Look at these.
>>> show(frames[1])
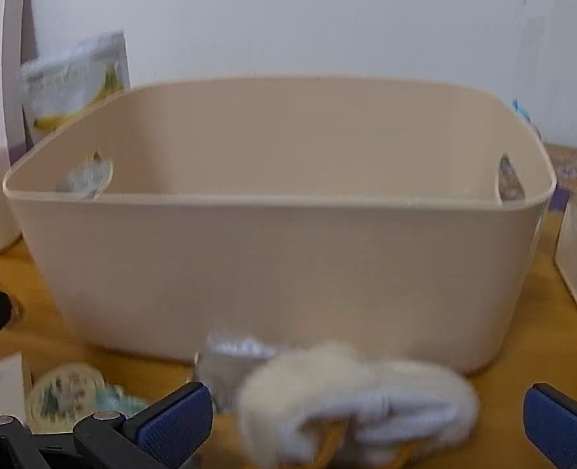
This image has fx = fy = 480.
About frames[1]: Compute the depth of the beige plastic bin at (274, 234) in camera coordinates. 7.8 inches
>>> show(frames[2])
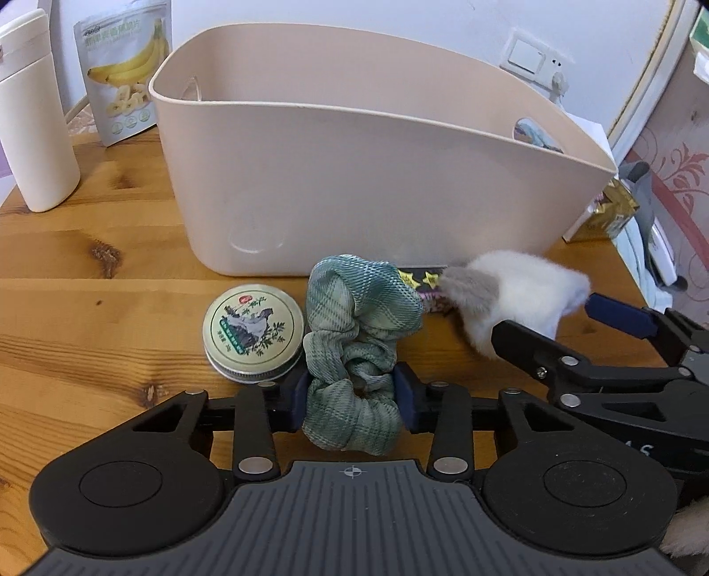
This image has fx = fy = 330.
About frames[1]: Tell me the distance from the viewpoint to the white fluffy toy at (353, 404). 6.7 inches
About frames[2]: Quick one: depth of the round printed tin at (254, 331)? 6.1 inches
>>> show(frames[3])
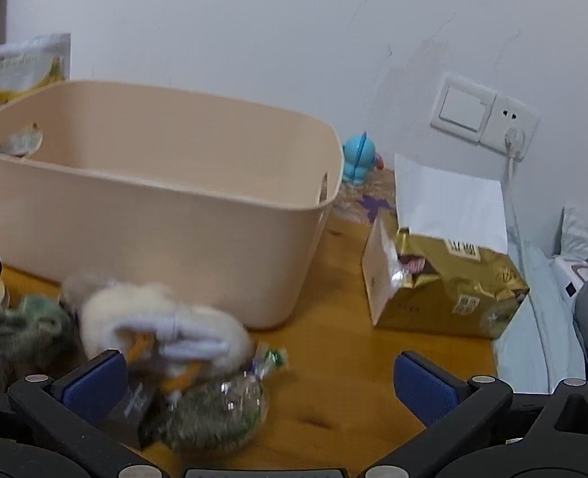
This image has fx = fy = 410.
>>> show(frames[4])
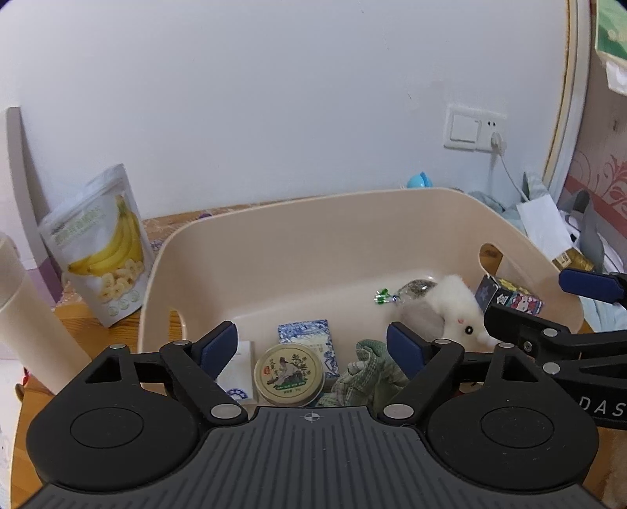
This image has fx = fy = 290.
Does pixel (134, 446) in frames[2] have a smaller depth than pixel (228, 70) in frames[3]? yes
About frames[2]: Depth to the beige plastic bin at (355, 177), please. 5.2 inches
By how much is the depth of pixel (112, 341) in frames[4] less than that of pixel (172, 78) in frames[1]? 14.9 inches
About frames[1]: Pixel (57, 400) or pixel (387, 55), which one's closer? pixel (57, 400)
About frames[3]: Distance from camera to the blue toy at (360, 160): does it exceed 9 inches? yes
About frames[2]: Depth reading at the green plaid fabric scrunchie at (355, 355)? 5.4 inches
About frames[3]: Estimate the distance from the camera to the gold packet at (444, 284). 12.4 inches
